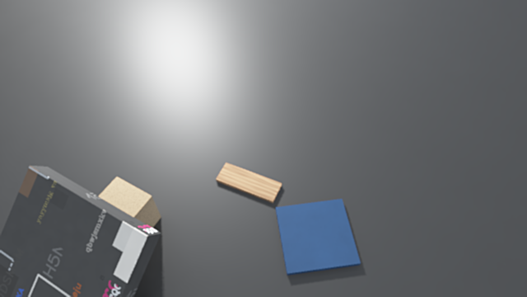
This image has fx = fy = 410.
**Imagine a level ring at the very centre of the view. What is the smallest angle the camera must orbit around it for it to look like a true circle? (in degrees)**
Approx. 37 degrees.

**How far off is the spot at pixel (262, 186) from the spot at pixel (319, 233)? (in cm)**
Approx. 9.7cm.

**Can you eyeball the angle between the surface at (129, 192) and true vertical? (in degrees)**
Approx. 90 degrees.

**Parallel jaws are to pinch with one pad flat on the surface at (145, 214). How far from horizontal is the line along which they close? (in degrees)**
Approx. 0 degrees.

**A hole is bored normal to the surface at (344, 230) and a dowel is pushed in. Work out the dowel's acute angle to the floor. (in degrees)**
Approx. 90 degrees.

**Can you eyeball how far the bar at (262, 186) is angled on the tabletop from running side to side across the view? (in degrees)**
Approx. 24 degrees.

